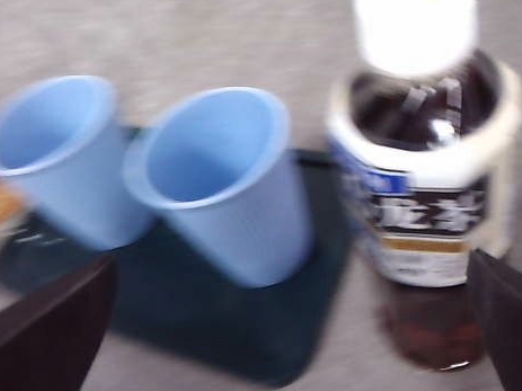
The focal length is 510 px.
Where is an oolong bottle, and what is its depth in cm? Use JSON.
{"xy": [423, 170], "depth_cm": 15.2}
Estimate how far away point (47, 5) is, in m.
0.652
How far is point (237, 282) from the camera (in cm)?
31.6
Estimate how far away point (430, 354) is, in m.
0.252
